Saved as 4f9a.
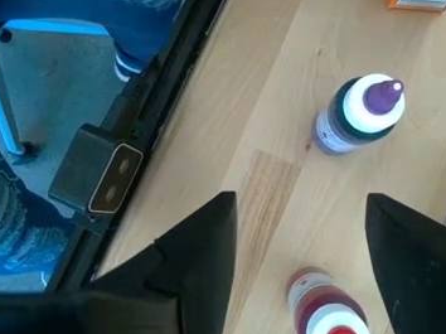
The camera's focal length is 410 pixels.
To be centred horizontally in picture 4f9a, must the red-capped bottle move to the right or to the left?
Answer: Left
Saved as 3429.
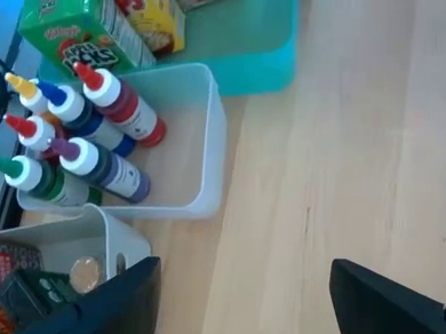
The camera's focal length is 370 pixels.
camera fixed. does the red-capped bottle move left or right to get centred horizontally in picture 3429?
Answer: Right
